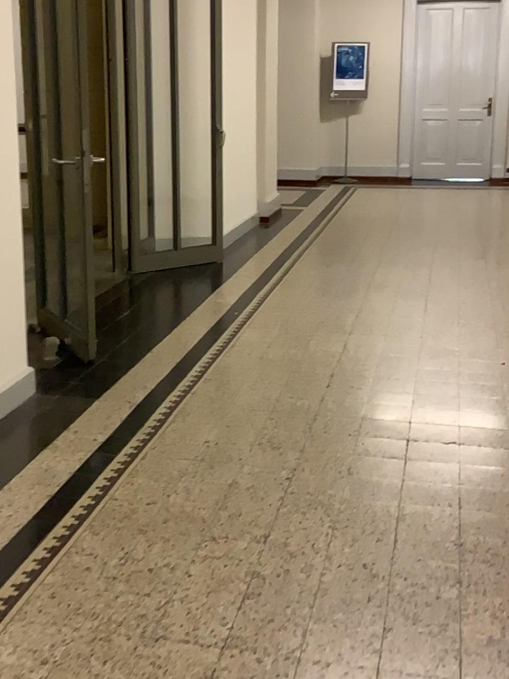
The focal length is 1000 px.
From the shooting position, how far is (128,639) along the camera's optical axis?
2683 millimetres

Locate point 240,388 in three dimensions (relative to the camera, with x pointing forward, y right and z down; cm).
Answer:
(464, -7, 22)

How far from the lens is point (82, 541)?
3.21 m

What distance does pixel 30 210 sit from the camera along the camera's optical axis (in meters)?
4.50

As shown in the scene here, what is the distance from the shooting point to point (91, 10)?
476 centimetres

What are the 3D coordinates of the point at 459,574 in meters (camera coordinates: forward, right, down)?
(3.05, 0.60, 0.69)

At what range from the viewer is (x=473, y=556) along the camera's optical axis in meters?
3.16

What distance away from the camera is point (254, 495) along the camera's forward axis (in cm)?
357

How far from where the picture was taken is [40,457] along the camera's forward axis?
3.85 meters

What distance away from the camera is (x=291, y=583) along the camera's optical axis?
9.78ft

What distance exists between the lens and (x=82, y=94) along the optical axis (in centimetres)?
475

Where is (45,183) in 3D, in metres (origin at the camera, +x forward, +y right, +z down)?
(4.51, -0.97, -0.72)
